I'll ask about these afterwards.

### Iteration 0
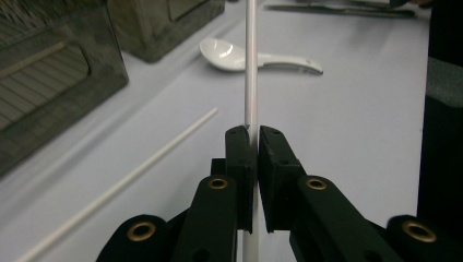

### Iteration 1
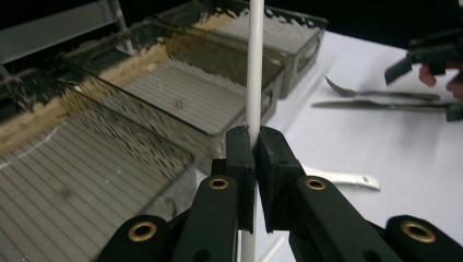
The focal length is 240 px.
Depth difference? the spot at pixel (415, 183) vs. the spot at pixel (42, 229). About 4.0 centimeters.
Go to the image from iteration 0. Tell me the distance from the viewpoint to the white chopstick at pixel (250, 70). Roughly 12.7 centimeters.
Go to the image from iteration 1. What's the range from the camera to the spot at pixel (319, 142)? It's about 31.3 centimeters away.
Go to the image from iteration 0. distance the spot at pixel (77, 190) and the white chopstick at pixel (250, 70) Roughly 14.6 centimeters in a straight line.
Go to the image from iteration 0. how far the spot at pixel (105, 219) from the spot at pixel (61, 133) I'd say 8.4 centimeters.
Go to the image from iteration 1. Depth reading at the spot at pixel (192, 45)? Around 38.8 centimeters.
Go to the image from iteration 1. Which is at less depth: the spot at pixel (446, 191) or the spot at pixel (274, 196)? The spot at pixel (274, 196) sits closer.
